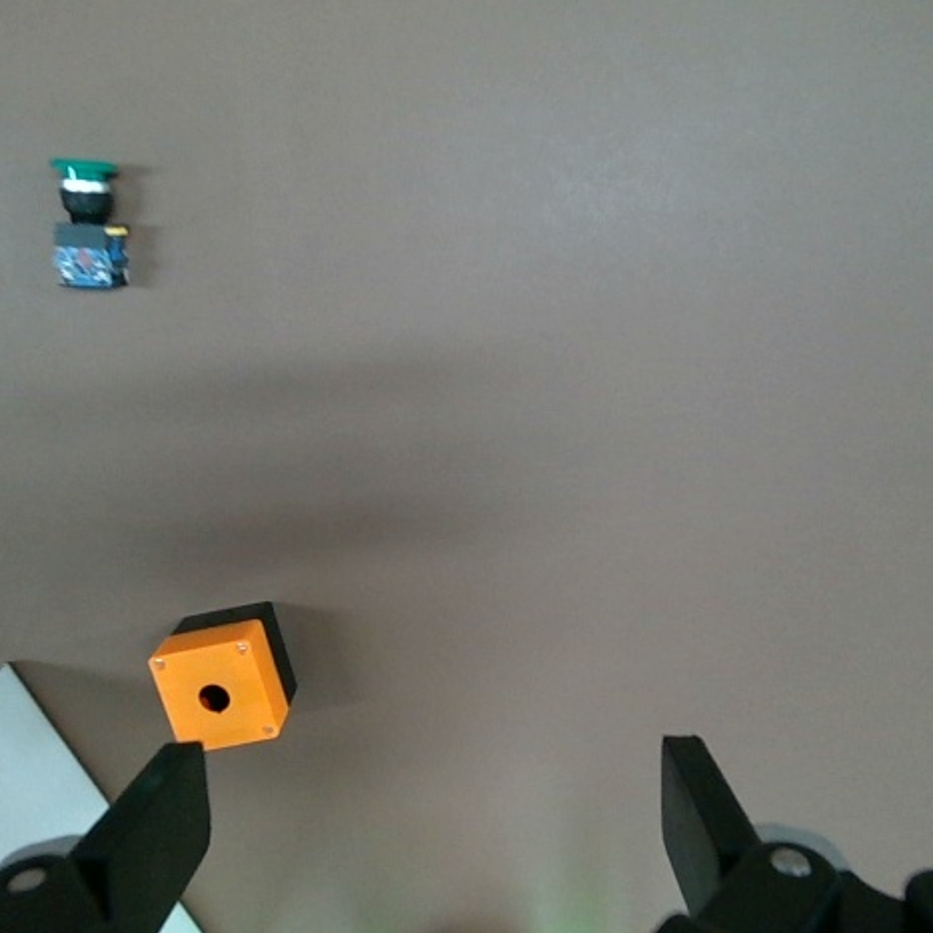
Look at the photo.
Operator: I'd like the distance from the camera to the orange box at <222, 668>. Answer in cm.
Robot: About 52.6 centimetres
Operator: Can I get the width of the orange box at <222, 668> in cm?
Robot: About 9.1 centimetres
